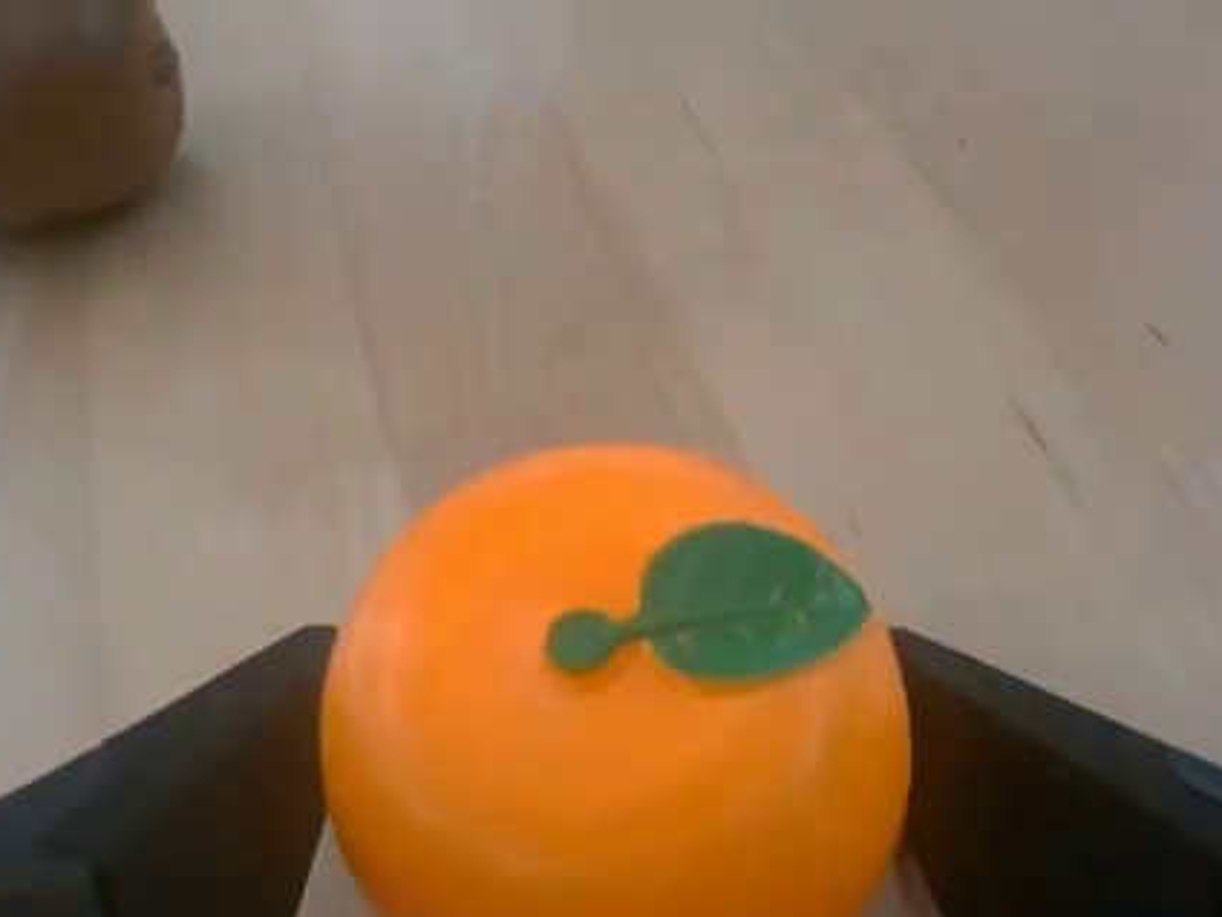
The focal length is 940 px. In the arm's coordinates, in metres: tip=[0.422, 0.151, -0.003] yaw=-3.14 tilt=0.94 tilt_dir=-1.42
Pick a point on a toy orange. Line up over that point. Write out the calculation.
Toy orange: at (609, 733)
Where the gripper would land: (625, 666)
Error right in the image ≈ 0.002 m
Error up in the image ≈ -0.021 m
Image right, in the arm's axes = (cos(yaw), sin(yaw)) = (cos(-3.14), sin(-3.14)) = (-1.000, -0.002)
Image up, in the arm's axes = (-sin(yaw), cos(yaw)) = (0.002, -1.000)
Move = error right × image right + error up × image up = 0.002 × (-1.000, -0.002) + (-0.021) × (0.002, -1.000) = (-0.002, 0.021) m
Goal = tip + move = (0.422, 0.151) + (-0.002, 0.021) = (0.420, 0.172) m
Length of the move = √((-0.002)² + 0.021²) = 0.021 m
Already lined up (within 0.02 m)? 0.021 ≥ 0.02, so no
